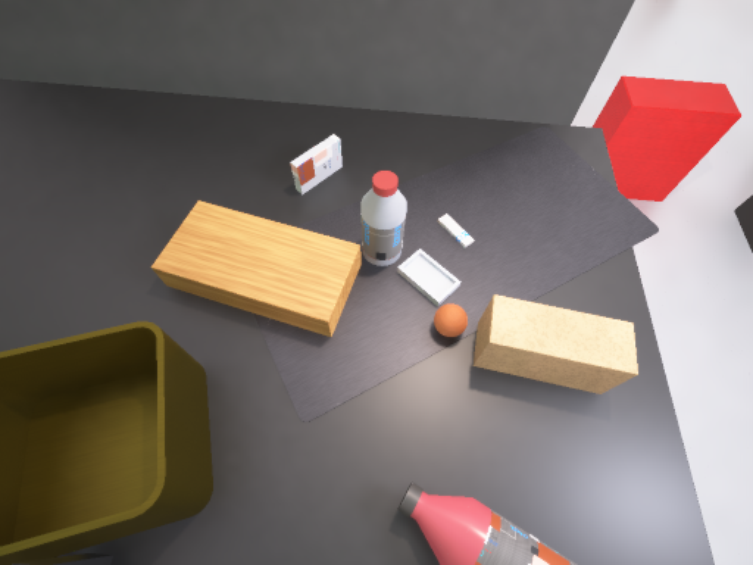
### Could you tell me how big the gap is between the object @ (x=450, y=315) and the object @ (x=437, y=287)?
roughly 1.2 cm

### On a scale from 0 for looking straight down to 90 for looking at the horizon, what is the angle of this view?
roughly 30°

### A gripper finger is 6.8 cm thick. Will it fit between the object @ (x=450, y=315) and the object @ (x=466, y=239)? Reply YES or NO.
YES

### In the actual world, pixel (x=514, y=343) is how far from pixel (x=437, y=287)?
roughly 15.0 cm

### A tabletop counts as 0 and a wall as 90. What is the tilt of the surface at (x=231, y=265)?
roughly 0°

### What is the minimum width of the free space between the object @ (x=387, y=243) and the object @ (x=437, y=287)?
roughly 1.4 cm

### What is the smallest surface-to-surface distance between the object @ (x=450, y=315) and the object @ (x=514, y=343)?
roughly 1.7 cm

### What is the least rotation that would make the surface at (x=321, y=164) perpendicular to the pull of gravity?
roughly 90°

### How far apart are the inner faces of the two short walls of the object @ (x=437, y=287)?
roughly 6.8 cm

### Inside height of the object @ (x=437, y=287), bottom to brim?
roughly 0.8 cm

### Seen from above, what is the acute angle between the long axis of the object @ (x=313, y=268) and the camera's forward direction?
roughly 74°

